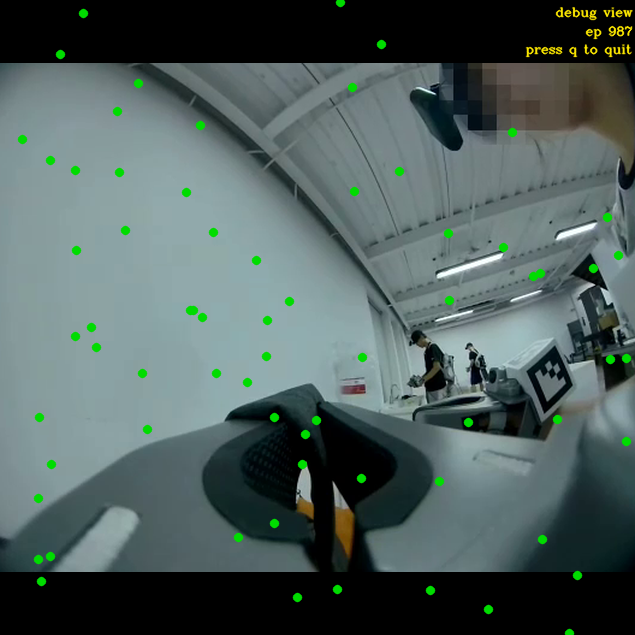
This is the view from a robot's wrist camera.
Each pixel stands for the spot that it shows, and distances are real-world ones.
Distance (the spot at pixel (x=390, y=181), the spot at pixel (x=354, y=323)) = 144 centimetres
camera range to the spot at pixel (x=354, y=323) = 176 centimetres
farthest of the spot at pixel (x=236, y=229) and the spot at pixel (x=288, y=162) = The spot at pixel (x=288, y=162)
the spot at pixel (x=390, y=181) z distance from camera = 146 centimetres
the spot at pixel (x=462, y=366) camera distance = 432 centimetres
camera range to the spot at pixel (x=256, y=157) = 107 centimetres
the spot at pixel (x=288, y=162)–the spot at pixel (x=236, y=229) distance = 81 centimetres
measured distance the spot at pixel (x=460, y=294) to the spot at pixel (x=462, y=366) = 206 centimetres
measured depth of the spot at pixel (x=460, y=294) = 395 centimetres
